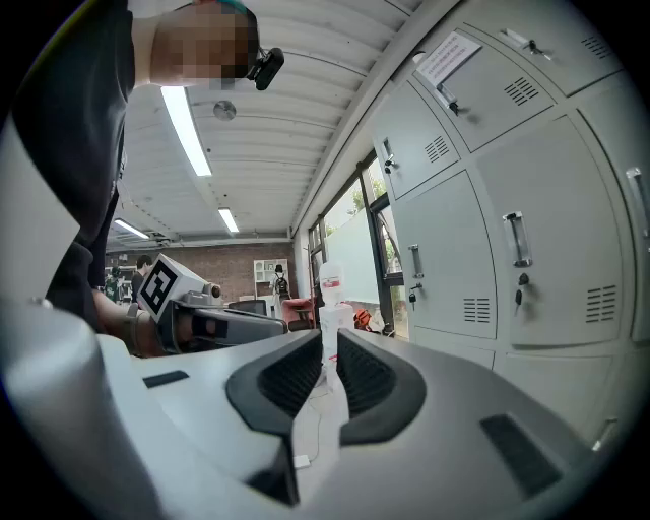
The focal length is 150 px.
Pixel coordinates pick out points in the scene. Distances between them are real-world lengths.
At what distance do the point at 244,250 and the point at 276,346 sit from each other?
478.2 cm

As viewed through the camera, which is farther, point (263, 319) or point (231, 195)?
point (231, 195)

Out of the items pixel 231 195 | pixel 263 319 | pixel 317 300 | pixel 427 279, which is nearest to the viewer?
pixel 263 319

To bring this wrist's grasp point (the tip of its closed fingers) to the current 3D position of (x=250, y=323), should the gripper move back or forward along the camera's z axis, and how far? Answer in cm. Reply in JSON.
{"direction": "forward", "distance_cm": 4.6}

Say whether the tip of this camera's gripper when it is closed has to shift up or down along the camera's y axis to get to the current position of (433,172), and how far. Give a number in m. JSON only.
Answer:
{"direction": "up", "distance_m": 0.294}

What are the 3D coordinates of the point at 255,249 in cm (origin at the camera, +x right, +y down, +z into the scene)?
(-214.2, -17.6, 429.7)

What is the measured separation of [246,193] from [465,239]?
323.3 cm

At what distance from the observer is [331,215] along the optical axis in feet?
10.216

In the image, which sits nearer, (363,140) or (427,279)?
(427,279)

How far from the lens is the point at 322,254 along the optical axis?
341.8 cm

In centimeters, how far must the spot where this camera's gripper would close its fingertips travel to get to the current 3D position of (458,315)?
42.0

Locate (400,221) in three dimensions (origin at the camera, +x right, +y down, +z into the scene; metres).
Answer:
(0.256, -0.117, 0.505)

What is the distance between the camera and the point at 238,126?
1.298 m

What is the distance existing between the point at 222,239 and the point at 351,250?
3721 mm

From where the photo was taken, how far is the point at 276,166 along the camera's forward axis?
2.111m

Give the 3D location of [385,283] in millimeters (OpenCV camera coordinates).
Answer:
(617, 307, 1577)

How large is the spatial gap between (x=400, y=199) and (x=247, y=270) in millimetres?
4525

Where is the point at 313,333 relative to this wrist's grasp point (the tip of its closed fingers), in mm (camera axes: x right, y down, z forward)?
(-3, 1, -7)

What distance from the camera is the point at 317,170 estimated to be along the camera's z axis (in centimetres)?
227.1

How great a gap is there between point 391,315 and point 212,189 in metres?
3.386

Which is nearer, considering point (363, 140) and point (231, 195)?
point (363, 140)

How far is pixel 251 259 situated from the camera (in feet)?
13.874

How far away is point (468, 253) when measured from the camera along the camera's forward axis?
0.970 ft

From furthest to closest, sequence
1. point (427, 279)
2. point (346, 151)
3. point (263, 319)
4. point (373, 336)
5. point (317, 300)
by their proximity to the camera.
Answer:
point (317, 300), point (346, 151), point (427, 279), point (263, 319), point (373, 336)

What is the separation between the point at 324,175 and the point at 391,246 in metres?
1.504

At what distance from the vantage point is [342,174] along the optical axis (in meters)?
2.114

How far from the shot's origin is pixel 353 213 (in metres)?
2.313
